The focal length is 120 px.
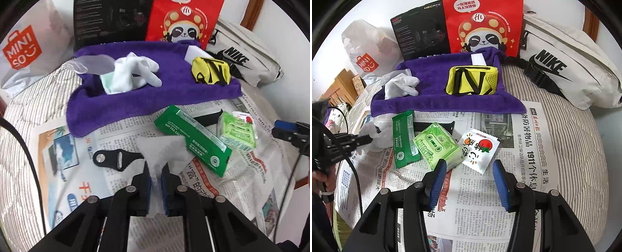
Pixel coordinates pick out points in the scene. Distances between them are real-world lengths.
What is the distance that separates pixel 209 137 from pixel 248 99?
0.254 m

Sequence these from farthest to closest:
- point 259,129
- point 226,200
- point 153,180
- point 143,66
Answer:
point 259,129
point 143,66
point 153,180
point 226,200

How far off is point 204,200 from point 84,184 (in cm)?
12.6

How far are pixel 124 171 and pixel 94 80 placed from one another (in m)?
0.134

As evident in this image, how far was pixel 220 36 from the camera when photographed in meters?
0.322

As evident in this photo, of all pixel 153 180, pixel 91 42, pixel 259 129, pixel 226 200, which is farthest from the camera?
pixel 91 42

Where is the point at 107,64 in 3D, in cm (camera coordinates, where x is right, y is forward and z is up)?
(-9.2, 21.1, 12.2)

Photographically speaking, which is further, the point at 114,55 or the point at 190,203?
the point at 114,55

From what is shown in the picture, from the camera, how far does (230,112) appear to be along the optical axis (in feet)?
0.765

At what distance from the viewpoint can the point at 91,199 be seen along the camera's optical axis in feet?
0.203

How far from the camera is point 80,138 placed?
145 millimetres

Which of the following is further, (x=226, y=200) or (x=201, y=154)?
(x=201, y=154)

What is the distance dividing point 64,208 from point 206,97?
0.285 meters

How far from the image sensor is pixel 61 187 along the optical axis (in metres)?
0.105

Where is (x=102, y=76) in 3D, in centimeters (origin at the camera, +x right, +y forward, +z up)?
(-8.7, 18.0, 8.2)

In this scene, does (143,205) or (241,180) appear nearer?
(143,205)

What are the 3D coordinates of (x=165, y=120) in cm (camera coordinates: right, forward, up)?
(1.5, 17.9, 0.7)

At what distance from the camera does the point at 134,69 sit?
0.159 metres

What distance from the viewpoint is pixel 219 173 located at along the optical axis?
149mm

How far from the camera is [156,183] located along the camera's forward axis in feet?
0.349

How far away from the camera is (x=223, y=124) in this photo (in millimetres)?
179

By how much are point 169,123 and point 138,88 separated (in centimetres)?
8.4

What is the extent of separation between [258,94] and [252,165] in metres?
0.383
